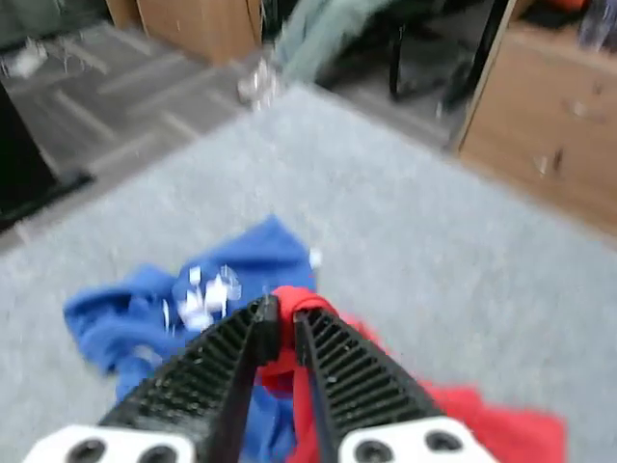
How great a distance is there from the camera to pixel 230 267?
44.0 centimetres

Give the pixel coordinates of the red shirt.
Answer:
(521, 436)

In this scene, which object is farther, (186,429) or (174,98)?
(174,98)

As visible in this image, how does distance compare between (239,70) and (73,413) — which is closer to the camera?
(73,413)

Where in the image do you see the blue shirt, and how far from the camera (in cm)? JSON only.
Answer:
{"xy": [193, 298], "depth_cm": 39.0}

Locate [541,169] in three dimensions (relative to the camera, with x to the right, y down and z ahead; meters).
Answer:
(0.680, -0.162, 1.232)

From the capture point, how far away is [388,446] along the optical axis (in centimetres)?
7.2

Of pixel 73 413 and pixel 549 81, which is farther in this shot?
pixel 549 81

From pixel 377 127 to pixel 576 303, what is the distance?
12.67 inches

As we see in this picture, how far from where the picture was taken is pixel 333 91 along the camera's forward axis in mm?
1906

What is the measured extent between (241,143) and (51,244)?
25.6cm

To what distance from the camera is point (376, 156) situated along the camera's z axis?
575 mm

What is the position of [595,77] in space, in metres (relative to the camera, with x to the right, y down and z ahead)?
(0.688, -0.346, 1.015)

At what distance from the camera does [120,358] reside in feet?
1.255

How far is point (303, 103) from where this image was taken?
0.642 m

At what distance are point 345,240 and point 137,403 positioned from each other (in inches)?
16.23

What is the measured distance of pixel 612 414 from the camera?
374 millimetres

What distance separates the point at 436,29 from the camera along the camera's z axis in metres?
2.096

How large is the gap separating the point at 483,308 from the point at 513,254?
0.274ft
